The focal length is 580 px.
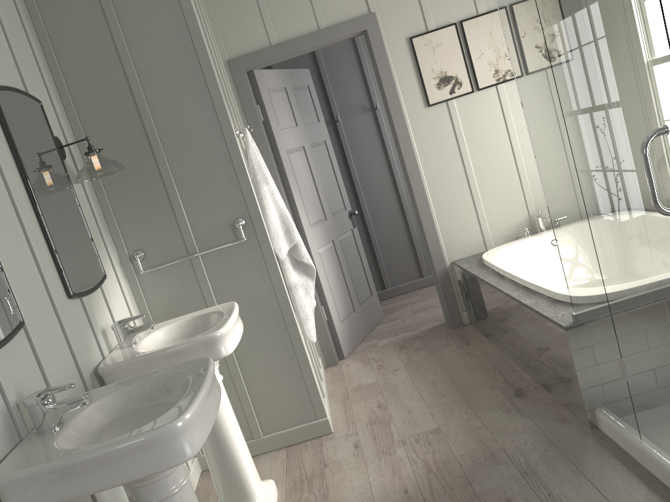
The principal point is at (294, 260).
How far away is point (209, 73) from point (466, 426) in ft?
6.89

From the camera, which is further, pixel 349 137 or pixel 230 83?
pixel 349 137

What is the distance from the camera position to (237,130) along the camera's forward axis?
302cm

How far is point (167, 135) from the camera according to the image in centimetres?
287

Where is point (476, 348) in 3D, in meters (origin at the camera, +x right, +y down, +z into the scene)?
(1.14, 0.55, 3.61)

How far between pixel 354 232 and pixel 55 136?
258cm

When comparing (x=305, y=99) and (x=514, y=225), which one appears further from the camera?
(x=305, y=99)

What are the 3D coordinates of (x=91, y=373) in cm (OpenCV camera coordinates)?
(-79, 44, 224)

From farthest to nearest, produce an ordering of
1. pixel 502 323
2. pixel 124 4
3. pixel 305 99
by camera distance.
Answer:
pixel 305 99 > pixel 502 323 > pixel 124 4

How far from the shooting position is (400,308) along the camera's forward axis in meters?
4.95

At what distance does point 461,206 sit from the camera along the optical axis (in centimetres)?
395

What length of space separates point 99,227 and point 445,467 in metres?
1.92

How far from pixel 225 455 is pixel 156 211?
124cm

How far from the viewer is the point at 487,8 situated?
3750mm

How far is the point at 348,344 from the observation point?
423cm

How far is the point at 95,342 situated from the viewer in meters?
2.36

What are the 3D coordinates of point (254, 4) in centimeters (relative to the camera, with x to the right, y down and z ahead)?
(-26, -166, 374)

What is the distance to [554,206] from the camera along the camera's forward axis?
2206 mm

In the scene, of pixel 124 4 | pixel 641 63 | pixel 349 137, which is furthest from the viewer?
pixel 349 137

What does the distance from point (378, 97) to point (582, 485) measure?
12.4 feet

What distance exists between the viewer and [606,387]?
225cm

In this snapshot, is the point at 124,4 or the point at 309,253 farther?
the point at 309,253

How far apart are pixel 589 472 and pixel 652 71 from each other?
147 centimetres
